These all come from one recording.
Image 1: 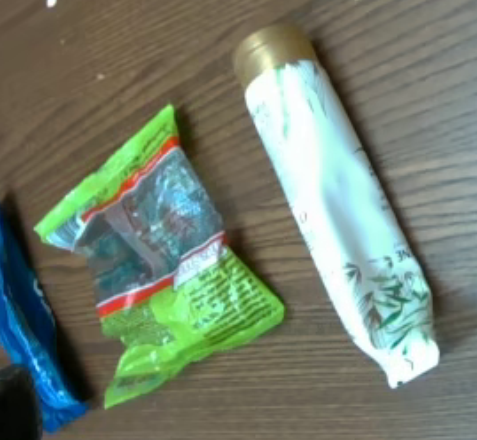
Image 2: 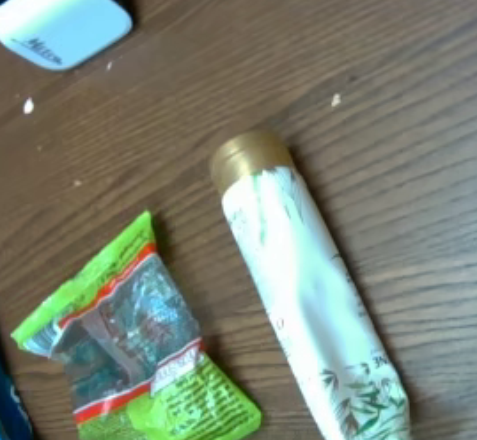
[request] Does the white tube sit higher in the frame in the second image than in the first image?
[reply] no
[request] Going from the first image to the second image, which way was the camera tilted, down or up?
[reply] up
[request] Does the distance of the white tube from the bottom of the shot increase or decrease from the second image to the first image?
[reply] increase
